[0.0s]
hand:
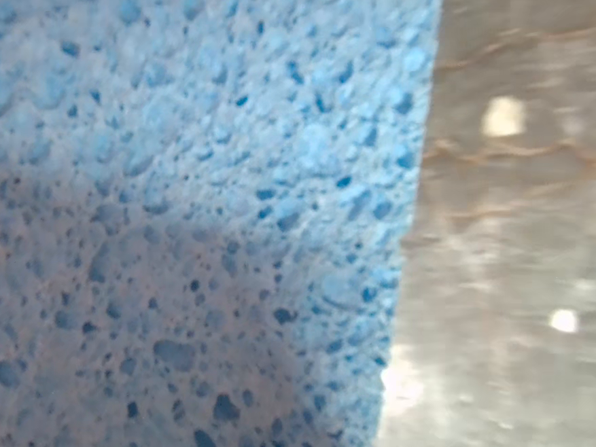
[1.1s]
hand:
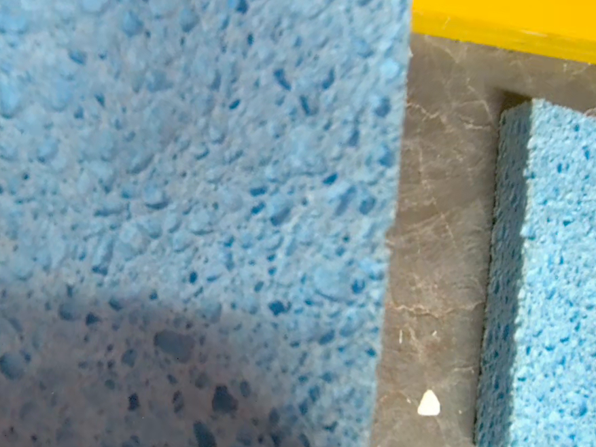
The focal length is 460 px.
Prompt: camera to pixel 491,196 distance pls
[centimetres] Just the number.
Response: 20.8

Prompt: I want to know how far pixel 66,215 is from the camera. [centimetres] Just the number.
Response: 6.6

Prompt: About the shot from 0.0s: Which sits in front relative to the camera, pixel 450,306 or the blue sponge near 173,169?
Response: blue sponge near 173,169

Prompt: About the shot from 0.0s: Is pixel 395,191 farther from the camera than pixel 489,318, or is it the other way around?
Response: pixel 489,318

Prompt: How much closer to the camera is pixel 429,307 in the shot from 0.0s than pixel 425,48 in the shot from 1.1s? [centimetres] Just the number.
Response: 9.3

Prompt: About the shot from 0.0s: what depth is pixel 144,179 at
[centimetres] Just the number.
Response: 7.0

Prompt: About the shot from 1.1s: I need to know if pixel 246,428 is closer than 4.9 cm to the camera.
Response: no

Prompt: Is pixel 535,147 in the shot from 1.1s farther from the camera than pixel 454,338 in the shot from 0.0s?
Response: yes

